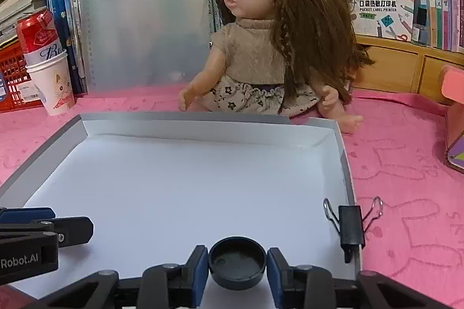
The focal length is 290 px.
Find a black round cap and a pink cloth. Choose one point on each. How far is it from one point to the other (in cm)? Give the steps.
Black round cap: pixel (236, 259), depth ≈ 15.9 cm
Pink cloth: pixel (451, 236), depth ≈ 19.4 cm
Offset in the image plane ≈ 18.0 cm
Depth offset = 19.4 - 15.9 = 3.5 cm
Distance = √(offset in the image plane² + depth offset²) = √(18.0² + 3.5²) = 18.3 cm
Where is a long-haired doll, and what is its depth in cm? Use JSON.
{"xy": [284, 54], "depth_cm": 30.3}
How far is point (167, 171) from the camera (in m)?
0.27
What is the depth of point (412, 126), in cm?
33.1
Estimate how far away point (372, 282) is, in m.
0.08
